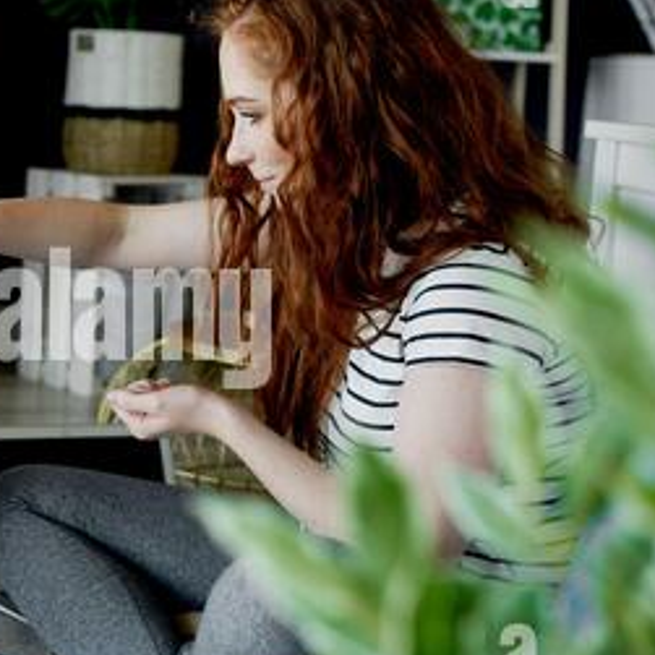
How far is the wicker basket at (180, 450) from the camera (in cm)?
243.2
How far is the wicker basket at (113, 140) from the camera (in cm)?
401.6
